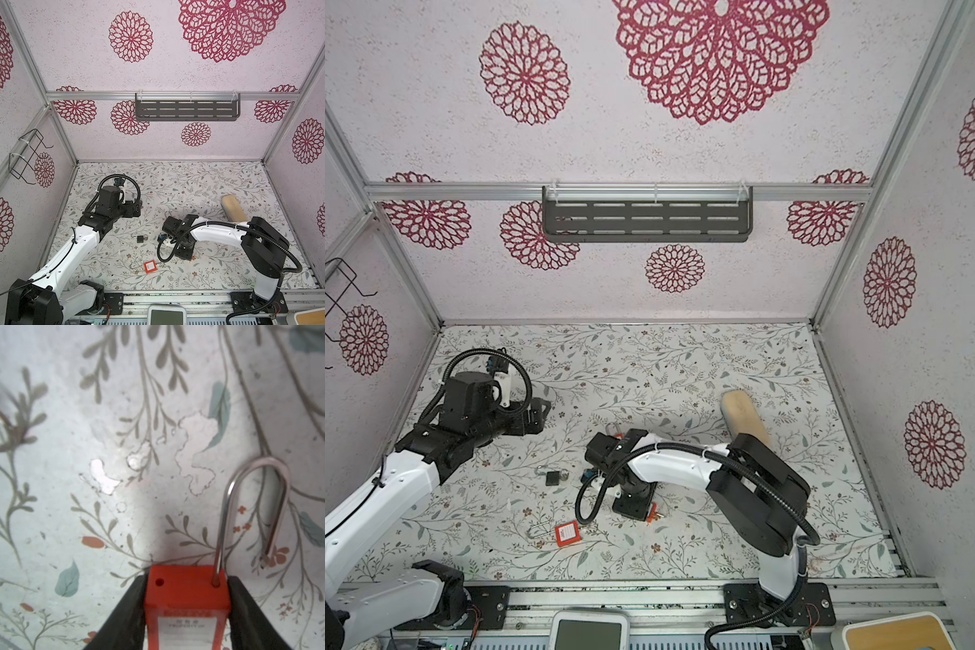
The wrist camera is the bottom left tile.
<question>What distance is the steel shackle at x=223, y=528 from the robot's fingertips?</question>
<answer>Approx. 1.4 inches</answer>
